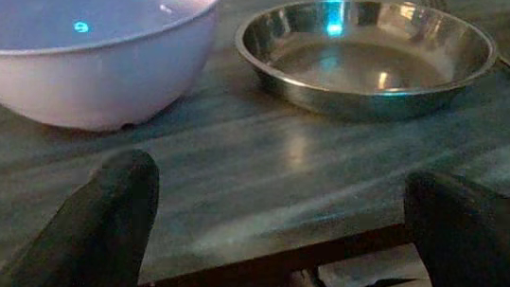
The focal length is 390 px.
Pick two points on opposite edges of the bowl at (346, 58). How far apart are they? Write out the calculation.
Real span ≈ 13.4 cm
Endpoints: (240, 52), (490, 67)
Span in pixels = √((490 - 240)² + (67 - 52)²) = 250 px
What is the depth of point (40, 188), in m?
0.18
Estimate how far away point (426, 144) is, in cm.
19.2
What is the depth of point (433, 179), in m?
0.09
